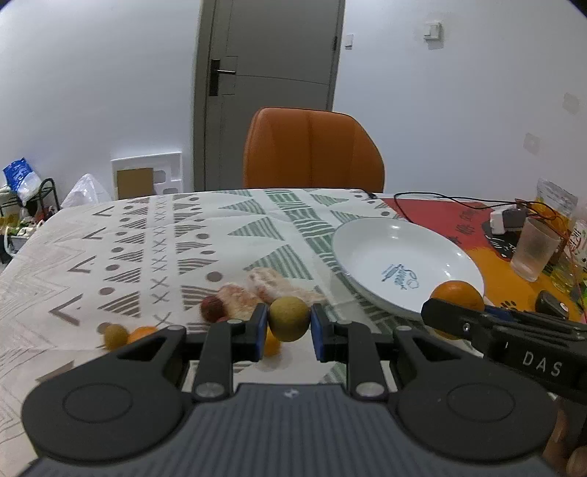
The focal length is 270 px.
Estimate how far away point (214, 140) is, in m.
1.563
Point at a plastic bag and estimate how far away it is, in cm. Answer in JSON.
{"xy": [272, 284], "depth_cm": 27.6}
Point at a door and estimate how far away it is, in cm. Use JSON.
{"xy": [268, 92], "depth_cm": 150.7}
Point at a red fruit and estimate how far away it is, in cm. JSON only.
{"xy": [212, 309], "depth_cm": 24.0}
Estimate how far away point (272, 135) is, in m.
0.728
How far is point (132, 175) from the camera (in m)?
1.436
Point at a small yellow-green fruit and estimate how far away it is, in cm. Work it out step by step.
Location: (289, 318)
Edges: (289, 296), (289, 342)
Apparent span = 342 - 296 = 46 px
Physical span ~ 2.5 cm
Depth = focal length * physical span / apparent span = 270 * 2.5 / 46 = 14.7 cm
